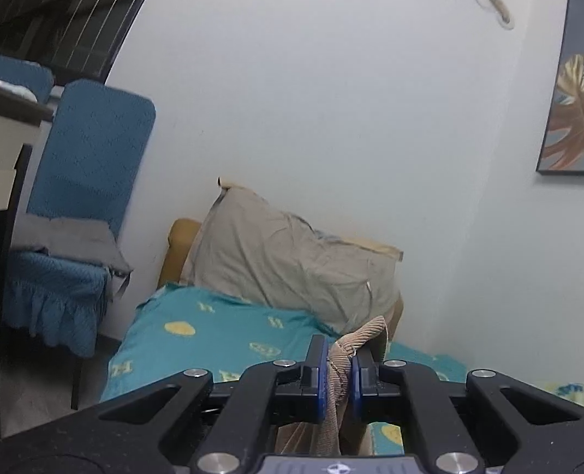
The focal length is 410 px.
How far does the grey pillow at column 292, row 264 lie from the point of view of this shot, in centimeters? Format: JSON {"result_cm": 124.2}
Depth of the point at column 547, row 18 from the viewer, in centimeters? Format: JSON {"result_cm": 142.6}
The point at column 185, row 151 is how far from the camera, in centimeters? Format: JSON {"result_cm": 137.7}
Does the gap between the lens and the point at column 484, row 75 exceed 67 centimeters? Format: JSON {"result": true}
